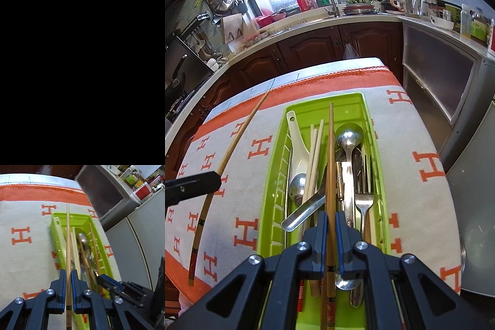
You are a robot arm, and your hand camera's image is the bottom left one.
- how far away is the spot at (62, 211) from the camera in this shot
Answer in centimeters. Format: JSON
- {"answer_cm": 29}
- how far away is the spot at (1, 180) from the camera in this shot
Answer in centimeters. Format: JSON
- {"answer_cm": 21}
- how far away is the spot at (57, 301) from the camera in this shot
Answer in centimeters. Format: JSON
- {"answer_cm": 7}
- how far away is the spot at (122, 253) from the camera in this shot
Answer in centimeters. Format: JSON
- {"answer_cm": 63}
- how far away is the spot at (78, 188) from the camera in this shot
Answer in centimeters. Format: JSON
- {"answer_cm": 41}
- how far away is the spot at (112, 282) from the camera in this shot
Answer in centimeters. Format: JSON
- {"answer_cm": 18}
